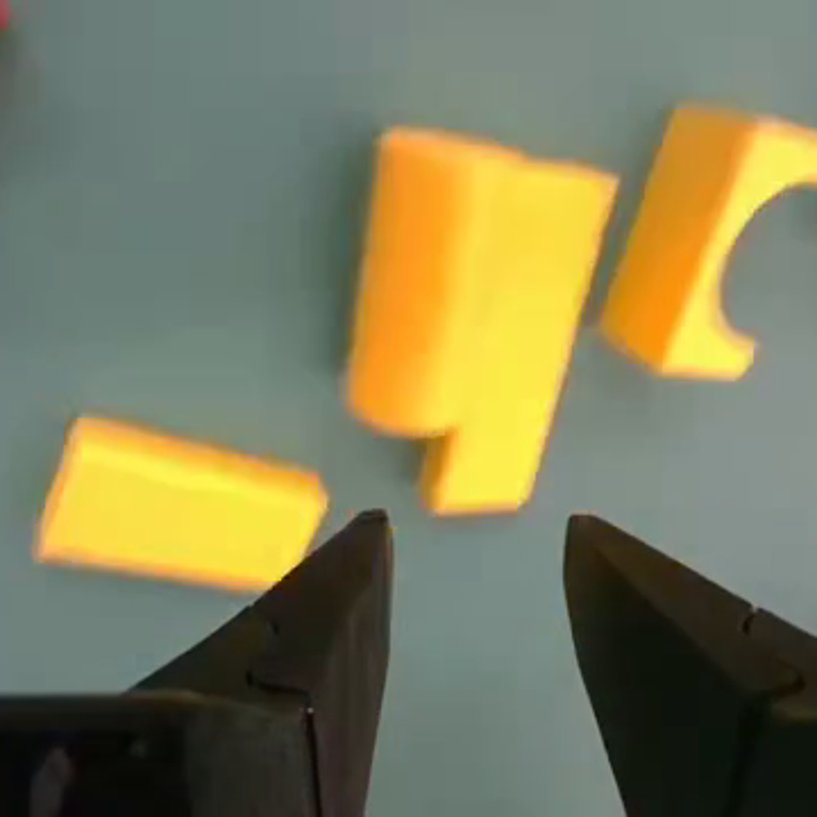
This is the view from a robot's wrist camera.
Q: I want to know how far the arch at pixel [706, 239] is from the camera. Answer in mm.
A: 166 mm
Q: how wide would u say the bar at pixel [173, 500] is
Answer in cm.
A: 3.3 cm
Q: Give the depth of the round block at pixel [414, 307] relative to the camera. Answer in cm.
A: 14.9 cm
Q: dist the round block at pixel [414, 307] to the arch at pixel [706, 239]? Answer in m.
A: 0.071 m
